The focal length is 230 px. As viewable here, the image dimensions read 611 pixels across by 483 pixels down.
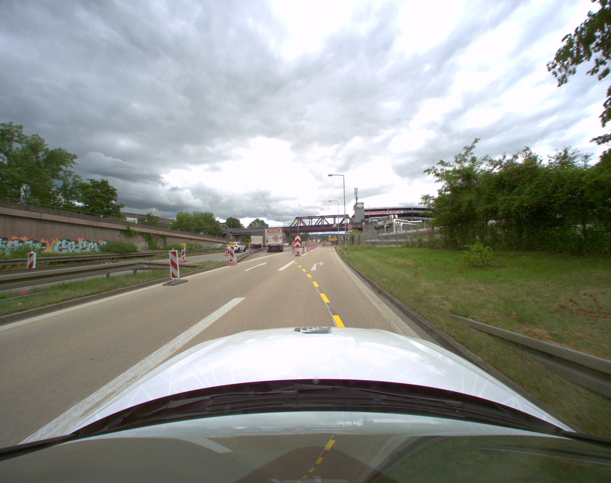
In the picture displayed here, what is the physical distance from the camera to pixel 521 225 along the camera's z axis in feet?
36.3

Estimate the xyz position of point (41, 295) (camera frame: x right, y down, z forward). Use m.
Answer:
(-6.77, 1.39, 5.77)

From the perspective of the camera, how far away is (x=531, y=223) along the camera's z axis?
33.8ft

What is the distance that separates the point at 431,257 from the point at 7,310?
15455 mm

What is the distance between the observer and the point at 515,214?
36.8 ft

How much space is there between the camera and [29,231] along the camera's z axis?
74.5 feet

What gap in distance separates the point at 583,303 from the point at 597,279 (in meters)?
2.25

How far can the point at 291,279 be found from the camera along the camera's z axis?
934 centimetres

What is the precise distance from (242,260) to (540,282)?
1837 centimetres

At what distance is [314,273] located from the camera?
1081cm

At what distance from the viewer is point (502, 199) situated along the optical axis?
10362 millimetres

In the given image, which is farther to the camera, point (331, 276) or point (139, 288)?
point (331, 276)

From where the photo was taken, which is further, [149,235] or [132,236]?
[149,235]

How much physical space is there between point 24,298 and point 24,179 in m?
46.4

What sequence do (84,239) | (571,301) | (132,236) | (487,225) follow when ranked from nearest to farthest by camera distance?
(571,301), (487,225), (84,239), (132,236)

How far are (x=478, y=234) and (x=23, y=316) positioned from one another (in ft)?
60.7

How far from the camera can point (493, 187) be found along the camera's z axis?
441 inches

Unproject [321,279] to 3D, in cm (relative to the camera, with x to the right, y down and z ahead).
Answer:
(46, 156, 929)

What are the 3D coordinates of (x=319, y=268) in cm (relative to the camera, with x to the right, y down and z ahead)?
(56, 157, 1271)

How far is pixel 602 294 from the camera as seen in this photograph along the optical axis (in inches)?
180

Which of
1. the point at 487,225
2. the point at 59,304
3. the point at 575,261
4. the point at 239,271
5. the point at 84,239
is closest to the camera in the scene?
the point at 59,304

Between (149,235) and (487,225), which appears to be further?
(149,235)

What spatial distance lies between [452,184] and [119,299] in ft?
53.5
